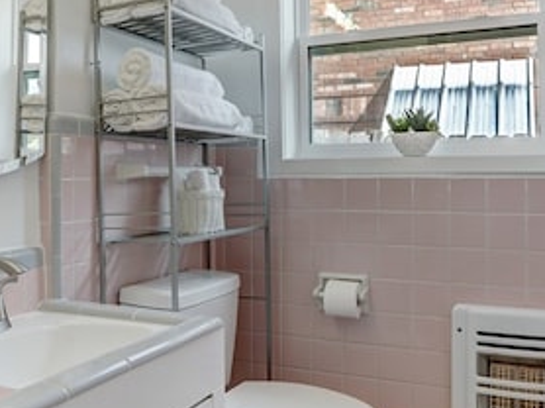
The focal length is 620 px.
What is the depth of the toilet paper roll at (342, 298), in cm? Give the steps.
Edges: (321, 297), (362, 297)
Actual span ≈ 13.5 cm
Span in the image = 362 - 321 = 41 px
Distance from the camera = focal length × actual span / span in the image = 620 × 13.5 / 41 = 204.1 cm
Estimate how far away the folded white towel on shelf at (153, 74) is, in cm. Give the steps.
Edges: (115, 78), (223, 86)
Actual span ≈ 29.3 cm
Span in the image = √((223 - 115)² + (86 - 78)²) = 108 px
Distance from the camera = focal length × actual span / span in the image = 620 × 29.3 / 108 = 168.2 cm
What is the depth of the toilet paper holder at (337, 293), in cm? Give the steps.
Edges: (313, 293), (368, 293)
Actual span ≈ 18.6 cm
Span in the image = 368 - 313 = 55 px
Distance from the camera = focal length × actual span / span in the image = 620 × 18.6 / 55 = 209.7 cm
